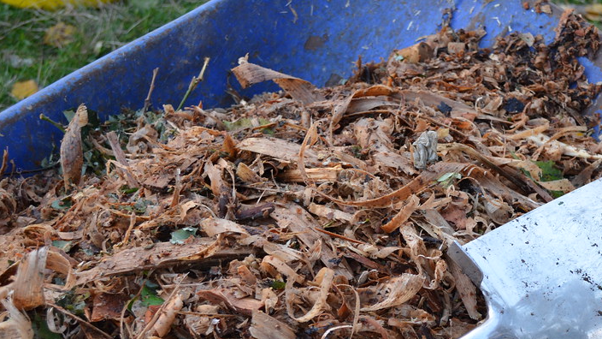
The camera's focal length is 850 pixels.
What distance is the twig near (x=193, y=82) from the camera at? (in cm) I'd say 94.3 cm.
